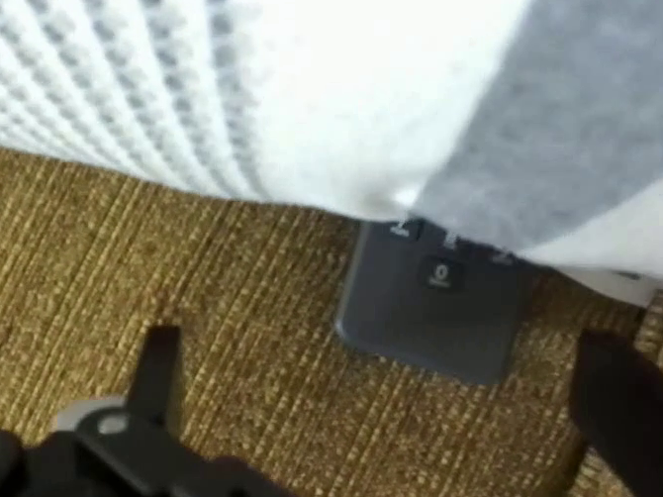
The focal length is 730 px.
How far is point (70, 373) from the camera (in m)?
0.208
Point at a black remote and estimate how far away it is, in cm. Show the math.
Location: (434, 305)
Edge pixels: (346, 272), (521, 324)
Size in pixels = √((521 - 346)² + (324 - 272)²) = 183 px
Actual size ≈ 4.5 cm
Depth = focal length · actual size / size in pixels = 730 · 4.5 / 183 = 18.0 cm
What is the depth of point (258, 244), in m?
0.203
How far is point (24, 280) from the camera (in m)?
0.211
